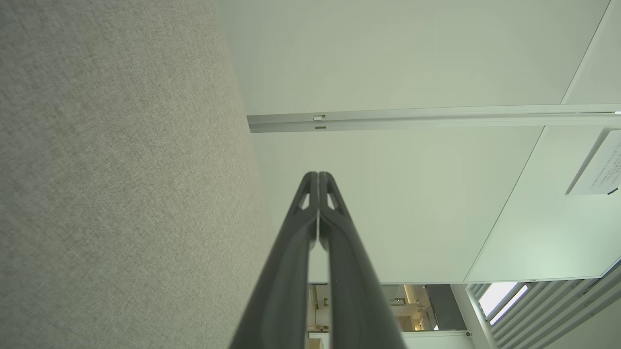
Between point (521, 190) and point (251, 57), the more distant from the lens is point (521, 190).
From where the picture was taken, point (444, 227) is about 1000 mm away.
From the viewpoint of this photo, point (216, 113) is 297 mm away.
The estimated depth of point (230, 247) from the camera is 327 mm.
